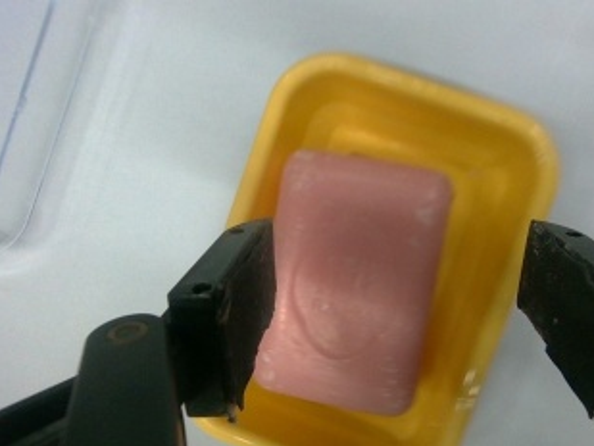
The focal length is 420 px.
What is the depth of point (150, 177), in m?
0.172
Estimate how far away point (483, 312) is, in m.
0.130
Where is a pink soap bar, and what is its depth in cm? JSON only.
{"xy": [362, 216], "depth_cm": 12.5}
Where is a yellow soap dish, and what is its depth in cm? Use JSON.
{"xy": [350, 104], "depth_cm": 14.6}
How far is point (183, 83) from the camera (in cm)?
17.0
